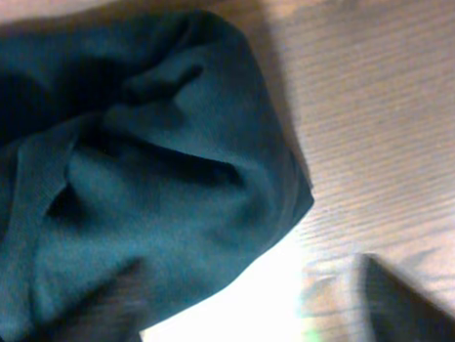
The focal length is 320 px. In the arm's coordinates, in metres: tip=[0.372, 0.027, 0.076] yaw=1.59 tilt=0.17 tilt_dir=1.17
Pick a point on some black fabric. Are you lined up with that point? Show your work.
Black fabric: pixel (118, 160)
Spot straight below the gripper: (237, 212)
Gap right in the picture ≈ -0.041 m
Gap up in the picture ≈ 0.026 m
Picture right, in the arm's axes = (cos(yaw), sin(yaw)) = (cos(1.59), sin(1.59)) = (-0.019, 1.000)
Picture up, in the arm's axes = (-sin(yaw), cos(yaw)) = (-1.000, -0.019)
Move = gap right × picture right + gap up × picture up = -0.041 × (-0.019, 1.000) + 0.026 × (-1.000, -0.019) = (-0.025, -0.041) m
Goal = tip + move = (0.372, 0.027) + (-0.025, -0.041) = (0.347, -0.014) m
Length of the move = √((-0.025)² + (-0.041)²) = 0.048 m
Lined up (within 0.02 m)? 0.048 ≥ 0.02, so no
